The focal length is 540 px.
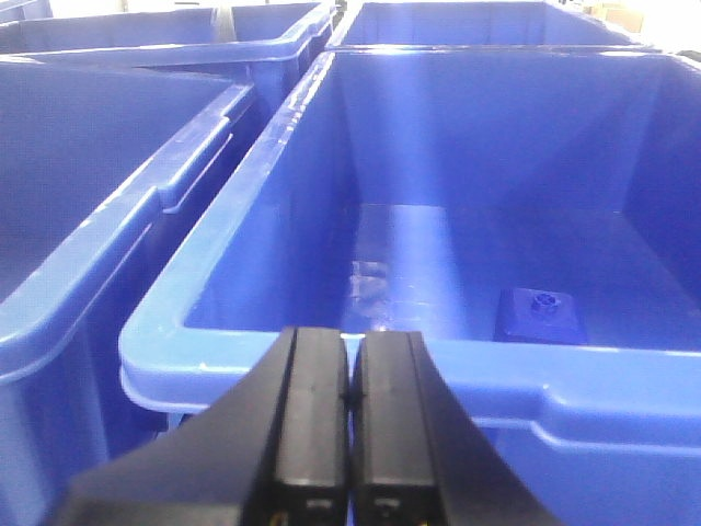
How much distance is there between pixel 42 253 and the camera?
52.1 cm

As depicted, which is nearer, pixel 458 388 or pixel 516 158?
pixel 458 388

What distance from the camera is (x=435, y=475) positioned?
0.072 m

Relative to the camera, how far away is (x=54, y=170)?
0.497 m

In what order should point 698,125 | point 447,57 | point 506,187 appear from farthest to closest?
point 506,187, point 447,57, point 698,125

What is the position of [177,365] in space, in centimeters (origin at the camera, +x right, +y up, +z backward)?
(-4.3, -3.4, -14.6)

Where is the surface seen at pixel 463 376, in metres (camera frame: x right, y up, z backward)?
(0.032, -0.035, -0.139)

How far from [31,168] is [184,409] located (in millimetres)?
436

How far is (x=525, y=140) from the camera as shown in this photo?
1.867 feet

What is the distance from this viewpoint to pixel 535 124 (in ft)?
1.839

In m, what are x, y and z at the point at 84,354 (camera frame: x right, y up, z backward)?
(-0.090, -0.041, -0.195)

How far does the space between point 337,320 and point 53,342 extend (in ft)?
0.913

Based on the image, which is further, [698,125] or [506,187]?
[506,187]

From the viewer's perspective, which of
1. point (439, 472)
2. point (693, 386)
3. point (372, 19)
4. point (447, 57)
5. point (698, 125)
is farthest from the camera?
point (372, 19)

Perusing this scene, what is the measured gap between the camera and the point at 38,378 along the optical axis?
0.176m

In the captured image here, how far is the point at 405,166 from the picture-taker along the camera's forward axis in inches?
23.46

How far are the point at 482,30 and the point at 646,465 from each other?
97.0cm

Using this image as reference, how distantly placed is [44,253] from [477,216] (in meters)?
0.440

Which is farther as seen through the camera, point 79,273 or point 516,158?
point 516,158

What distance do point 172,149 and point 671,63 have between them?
0.472m

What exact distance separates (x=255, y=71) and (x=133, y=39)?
444 mm

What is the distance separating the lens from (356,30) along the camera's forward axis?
31.72 inches

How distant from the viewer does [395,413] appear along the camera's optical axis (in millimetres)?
89
